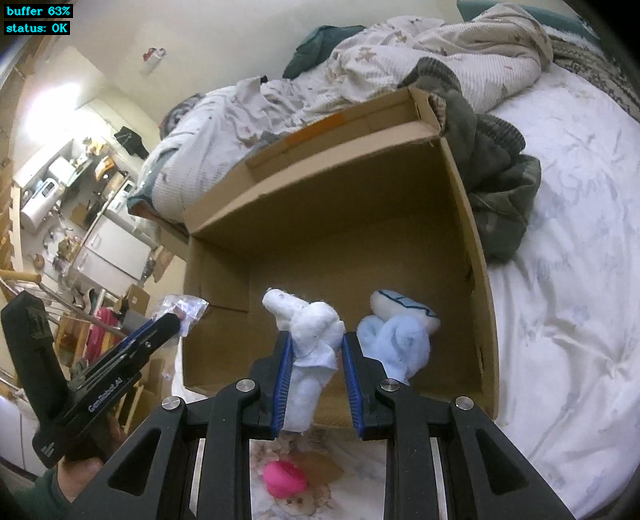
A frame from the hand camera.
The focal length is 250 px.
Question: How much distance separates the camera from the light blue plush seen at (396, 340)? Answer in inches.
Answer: The camera is 6.3 inches from the light blue plush seen at (396, 340).

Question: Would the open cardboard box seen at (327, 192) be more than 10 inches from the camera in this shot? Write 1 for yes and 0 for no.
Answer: 0

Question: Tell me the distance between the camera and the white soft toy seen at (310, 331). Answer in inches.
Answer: Close to 4.4 inches.

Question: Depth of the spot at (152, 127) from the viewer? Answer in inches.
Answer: Close to 94.9 inches.

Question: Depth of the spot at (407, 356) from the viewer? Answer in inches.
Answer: The camera is 6.2 inches from the spot at (407, 356).

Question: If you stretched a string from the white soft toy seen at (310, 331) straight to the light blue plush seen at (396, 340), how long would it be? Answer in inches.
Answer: I'd say 3.1 inches.

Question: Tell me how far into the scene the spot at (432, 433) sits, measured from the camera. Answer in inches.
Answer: Around 2.4 inches.

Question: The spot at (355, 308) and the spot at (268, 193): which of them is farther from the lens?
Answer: The spot at (355, 308) is further away.

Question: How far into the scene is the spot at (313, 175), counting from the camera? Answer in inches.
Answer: I'd say 7.3 inches.

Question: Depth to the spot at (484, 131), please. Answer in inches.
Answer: The camera is 7.1 inches from the spot at (484, 131).

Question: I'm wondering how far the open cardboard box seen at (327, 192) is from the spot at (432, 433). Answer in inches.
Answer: Just about 7.6 inches.

